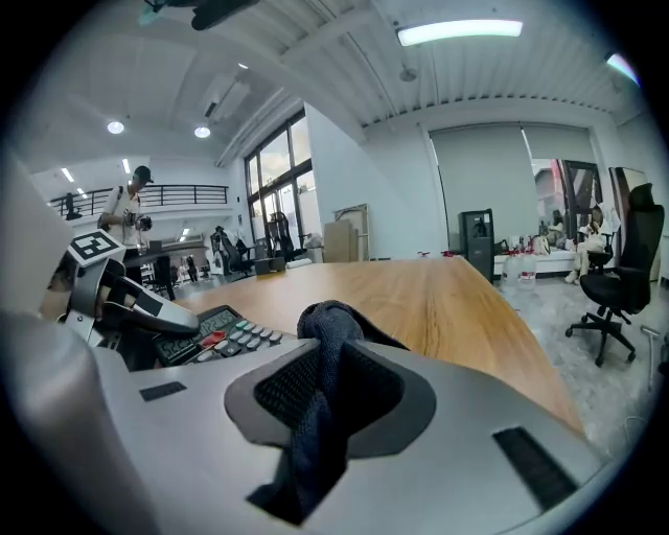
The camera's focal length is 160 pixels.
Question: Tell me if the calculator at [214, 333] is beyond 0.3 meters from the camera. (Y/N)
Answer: N.

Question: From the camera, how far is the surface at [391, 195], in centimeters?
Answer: About 244 centimeters.

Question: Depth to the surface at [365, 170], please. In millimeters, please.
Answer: About 2577 millimeters.

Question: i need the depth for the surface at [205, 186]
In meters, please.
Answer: About 4.64 meters.

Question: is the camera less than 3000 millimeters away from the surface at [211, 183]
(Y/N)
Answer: N.

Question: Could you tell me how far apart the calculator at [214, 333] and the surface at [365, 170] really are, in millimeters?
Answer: About 3086 millimeters.

